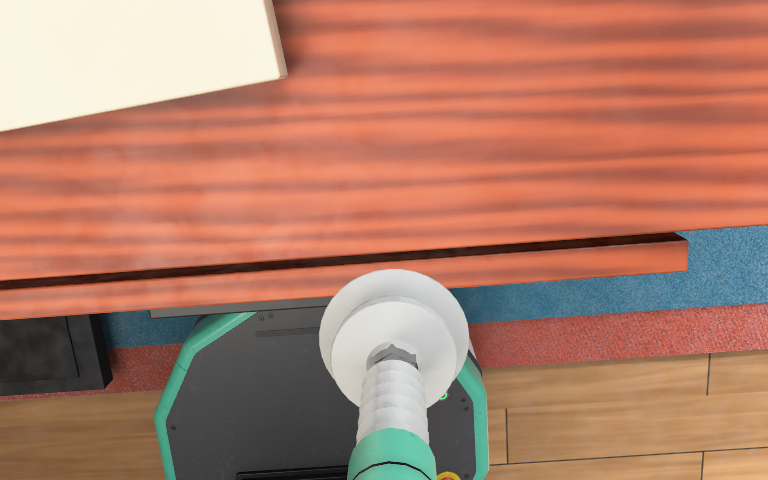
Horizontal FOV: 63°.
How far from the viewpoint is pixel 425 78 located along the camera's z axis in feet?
1.169

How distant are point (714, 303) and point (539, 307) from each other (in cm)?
33.5

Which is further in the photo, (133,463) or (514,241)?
(133,463)

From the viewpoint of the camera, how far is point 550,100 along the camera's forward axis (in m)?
0.359

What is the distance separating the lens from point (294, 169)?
370mm

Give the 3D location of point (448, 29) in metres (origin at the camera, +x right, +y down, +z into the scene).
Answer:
(0.036, -0.117, 0.349)

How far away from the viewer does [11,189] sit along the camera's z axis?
1.227ft

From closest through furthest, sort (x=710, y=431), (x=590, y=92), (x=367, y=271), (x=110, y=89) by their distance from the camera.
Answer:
(x=110, y=89) < (x=590, y=92) < (x=367, y=271) < (x=710, y=431)

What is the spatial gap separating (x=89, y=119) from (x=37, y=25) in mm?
58

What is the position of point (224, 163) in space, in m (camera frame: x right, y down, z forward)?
(-0.094, -0.045, 0.369)

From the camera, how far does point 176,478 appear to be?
1.041 meters

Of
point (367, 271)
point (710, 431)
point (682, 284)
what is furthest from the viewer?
point (710, 431)

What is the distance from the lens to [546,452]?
1.311m

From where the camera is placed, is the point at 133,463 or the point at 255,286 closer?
the point at 255,286

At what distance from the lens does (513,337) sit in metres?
1.229

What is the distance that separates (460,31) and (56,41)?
213 millimetres

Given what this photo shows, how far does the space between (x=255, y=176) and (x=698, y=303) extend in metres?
1.085

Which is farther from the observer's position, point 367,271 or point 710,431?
point 710,431

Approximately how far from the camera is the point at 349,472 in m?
0.123

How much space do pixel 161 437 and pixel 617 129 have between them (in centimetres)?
91.2

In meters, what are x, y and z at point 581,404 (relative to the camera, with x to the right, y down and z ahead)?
(0.403, 0.336, 1.281)

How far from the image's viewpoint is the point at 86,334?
3.760 feet

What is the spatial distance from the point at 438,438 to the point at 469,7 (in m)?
0.811
